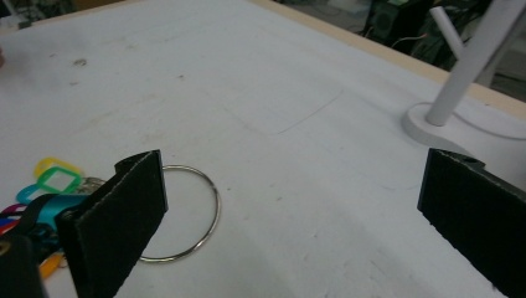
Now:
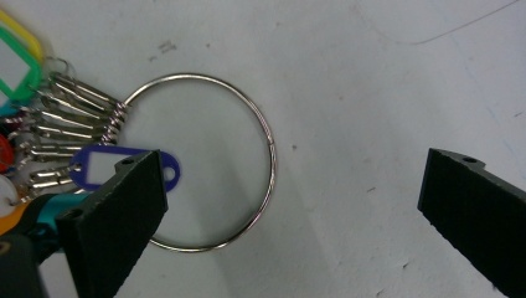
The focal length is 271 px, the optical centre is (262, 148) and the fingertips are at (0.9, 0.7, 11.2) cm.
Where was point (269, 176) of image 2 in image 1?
[217, 205]
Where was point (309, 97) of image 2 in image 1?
[232, 164]
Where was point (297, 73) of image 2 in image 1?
[223, 156]
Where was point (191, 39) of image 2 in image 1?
[164, 154]
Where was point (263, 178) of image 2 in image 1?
[213, 207]
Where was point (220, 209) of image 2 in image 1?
[188, 229]
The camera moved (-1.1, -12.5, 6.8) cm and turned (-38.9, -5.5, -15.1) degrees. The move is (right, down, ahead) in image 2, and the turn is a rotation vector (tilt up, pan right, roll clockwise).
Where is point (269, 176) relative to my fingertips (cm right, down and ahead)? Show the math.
In image 1: (217, 205)
Lens distortion: small
Without the rotation = (217, 205) rotated by (38.9, 5.5, 15.1) degrees = (253, 0)
Disparity in y = 0 - 176 = -176 px
Pixels from centre = 0 - 148 = -148 px
Depth = (focal length * move down - pixels from centre * move ahead) / disparity = (271 * (-12.5) - (-148) * 6.8) / (-176) = (-3387.5 - (-1006.4)) / (-176) = -2381.1 / (-176) = 13.5 cm
Right of the camera = (x - centre x) * depth / focal length = (269 - 262) * 13.5 / 271 = 0.3 cm
Down from the camera = (y - centre y) * depth / focal length = (176 - 148) * 13.5 / 271 = 1.4 cm
Offset = (right, down, depth) - fingertips = (0.3, 1.4, 13.5) - (0.9, 0.7, 11.2) = (-0.6, 0.7, 2.3) cm
Would the fingertips close on that exact spot? no
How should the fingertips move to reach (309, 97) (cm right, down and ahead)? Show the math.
In image 1: (232, 164)
Lens distortion: small
Without the rotation = (232, 164) rotated by (38.9, 5.5, 15.1) degrees = (280, -50)
Disparity in y = -50 - 97 = -147 px
Pixels from centre = -50 - 148 = -198 px
Depth = (focal length * move down - pixels from centre * move ahead) / disparity = (271 * (-12.5) - (-198) * 6.8) / (-147) = (-3387.5 - (-1346.4)) / (-147) = -2041.1 / (-147) = 13.9 cm
Right of the camera = (x - centre x) * depth / focal length = (309 - 262) * 13.9 / 271 = 2.4 cm
Down from the camera = (y - centre y) * depth / focal length = (97 - 148) * 13.9 / 271 = -2.6 cm
Offset = (right, down, depth) - fingertips = (2.4, -2.6, 13.9) - (0.9, 0.7, 11.2) = (1.5, -3.3, 2.7) cm
Would the fingertips close on that exact spot? no
